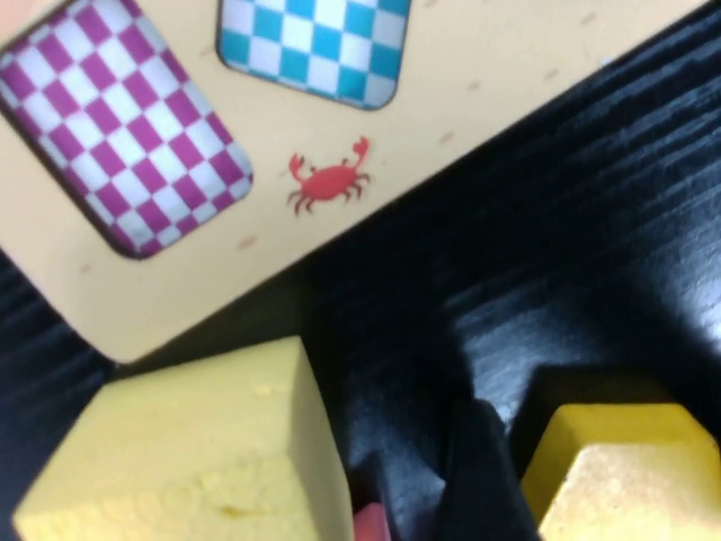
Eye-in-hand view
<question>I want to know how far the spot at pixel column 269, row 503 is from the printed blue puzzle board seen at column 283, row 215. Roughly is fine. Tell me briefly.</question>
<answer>Just about 4 cm.</answer>
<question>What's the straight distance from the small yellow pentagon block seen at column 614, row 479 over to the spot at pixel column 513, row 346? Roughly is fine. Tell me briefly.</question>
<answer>About 3 cm apart.</answer>
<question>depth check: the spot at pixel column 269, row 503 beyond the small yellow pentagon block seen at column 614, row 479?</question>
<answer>No.</answer>
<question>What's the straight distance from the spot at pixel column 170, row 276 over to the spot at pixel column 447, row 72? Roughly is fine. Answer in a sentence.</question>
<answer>They're about 5 cm apart.</answer>
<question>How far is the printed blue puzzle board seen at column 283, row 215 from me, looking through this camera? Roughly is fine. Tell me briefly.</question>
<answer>Close to 10 cm.</answer>
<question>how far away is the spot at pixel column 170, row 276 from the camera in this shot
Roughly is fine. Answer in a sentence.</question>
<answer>I'd say 10 cm.</answer>
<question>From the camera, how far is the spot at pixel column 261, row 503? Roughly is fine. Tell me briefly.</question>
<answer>Close to 8 cm.</answer>
